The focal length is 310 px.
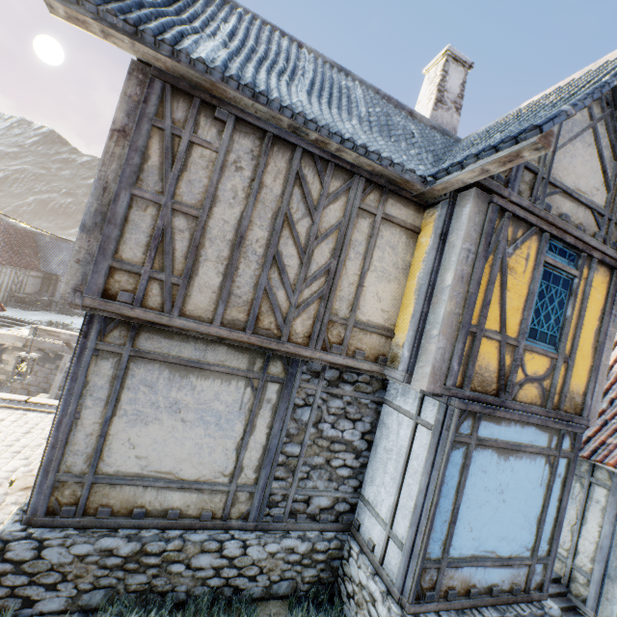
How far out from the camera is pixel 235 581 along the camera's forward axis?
15.7 ft

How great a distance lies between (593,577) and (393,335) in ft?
21.3

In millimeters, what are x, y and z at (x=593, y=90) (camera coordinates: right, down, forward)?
(3191, -2446, 3455)

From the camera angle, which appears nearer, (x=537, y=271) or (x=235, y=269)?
(x=235, y=269)

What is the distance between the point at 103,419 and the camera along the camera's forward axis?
4258 mm

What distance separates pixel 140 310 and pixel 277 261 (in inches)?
72.9

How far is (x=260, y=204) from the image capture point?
4273 millimetres

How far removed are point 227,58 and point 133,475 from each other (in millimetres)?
5759

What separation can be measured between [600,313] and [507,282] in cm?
241

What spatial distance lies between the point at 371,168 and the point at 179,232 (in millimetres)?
2867

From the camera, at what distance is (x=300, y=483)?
17.4 ft

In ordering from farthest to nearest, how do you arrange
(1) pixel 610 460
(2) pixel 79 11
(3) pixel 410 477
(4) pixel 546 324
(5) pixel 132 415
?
(1) pixel 610 460
(4) pixel 546 324
(3) pixel 410 477
(5) pixel 132 415
(2) pixel 79 11

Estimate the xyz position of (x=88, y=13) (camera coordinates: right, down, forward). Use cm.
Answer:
(-230, -307, 322)

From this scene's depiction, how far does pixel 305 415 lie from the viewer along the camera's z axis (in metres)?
5.29

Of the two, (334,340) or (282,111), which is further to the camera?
(334,340)

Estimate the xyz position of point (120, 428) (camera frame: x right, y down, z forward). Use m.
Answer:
(-2.64, 1.69, 4.34)

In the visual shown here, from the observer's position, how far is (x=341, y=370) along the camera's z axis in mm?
5488

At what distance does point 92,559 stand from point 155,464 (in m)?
1.31

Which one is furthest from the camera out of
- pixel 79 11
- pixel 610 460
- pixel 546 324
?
pixel 610 460

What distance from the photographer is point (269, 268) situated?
432cm

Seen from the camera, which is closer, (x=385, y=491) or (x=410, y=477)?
(x=410, y=477)

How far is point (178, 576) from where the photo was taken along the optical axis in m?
4.50

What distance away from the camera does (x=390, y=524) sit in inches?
190
